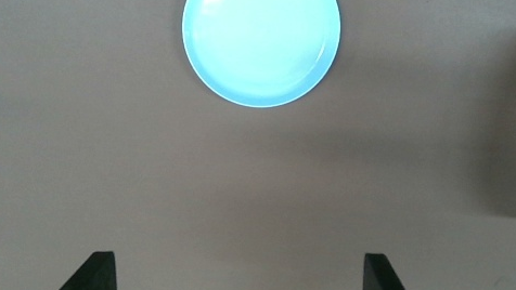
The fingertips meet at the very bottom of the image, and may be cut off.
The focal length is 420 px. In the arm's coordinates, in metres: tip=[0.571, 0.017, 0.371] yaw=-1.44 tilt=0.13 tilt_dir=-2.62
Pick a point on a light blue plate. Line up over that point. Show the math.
Light blue plate: pixel (260, 15)
Going straight down, the gripper lands at: (242, 107)
Gap right in the image: about 0.025 m
Gap up in the image: about 0.112 m
Image right, in the arm's axes = (cos(yaw), sin(yaw)) = (cos(-1.44), sin(-1.44)) = (0.130, -0.991)
Image up, in the arm's axes = (-sin(yaw), cos(yaw)) = (0.991, 0.130)
Move = gap right * image right + gap up * image up = 0.025 * (0.130, -0.991) + 0.112 * (0.991, 0.130) = (0.114, -0.010) m
Target = tip + move = (0.571, 0.017) + (0.114, -0.010) = (0.685, 0.007) m
Distance to move = sqrt(0.114^2 + (-0.010)^2) = 0.114 m
Lined up already (within 0.02 m)? 0.114 >= 0.02, so no
